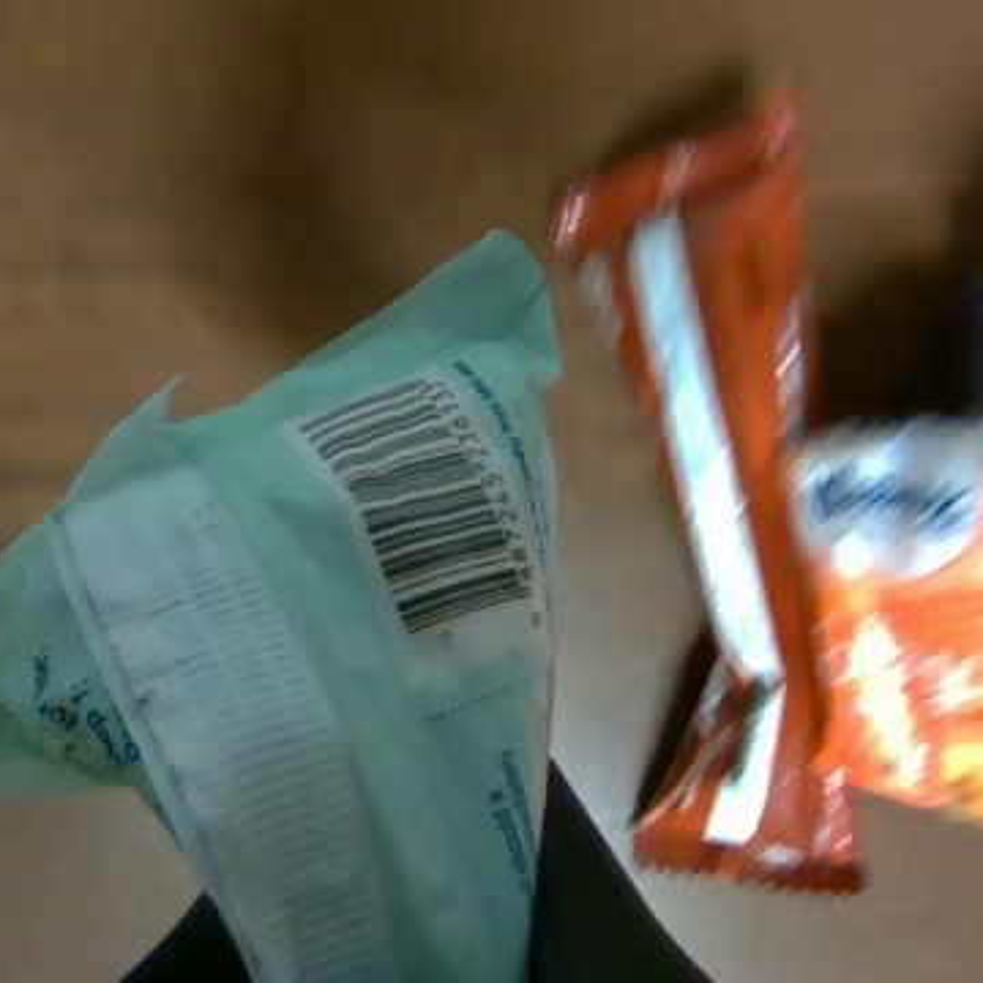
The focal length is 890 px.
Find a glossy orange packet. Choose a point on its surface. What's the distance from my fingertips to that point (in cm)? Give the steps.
Where the fingertips would meet: pixel (392, 808), depth ≈ 9.5 cm
Glossy orange packet: pixel (675, 222), depth ≈ 18.4 cm
Ahead = object depth - fingertip depth = 18.4 - 9.5 = 8.9 cm
Right of the fingertips ≈ 5.8 cm
Down from the fingertips ≈ -9.0 cm
Distance = √(ahead² + right² + down²) = √(8.9² + 5.8² + (-9.0)²) = 13.9 cm
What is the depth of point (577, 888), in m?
0.065
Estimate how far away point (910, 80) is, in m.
0.199
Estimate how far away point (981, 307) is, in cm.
19.2
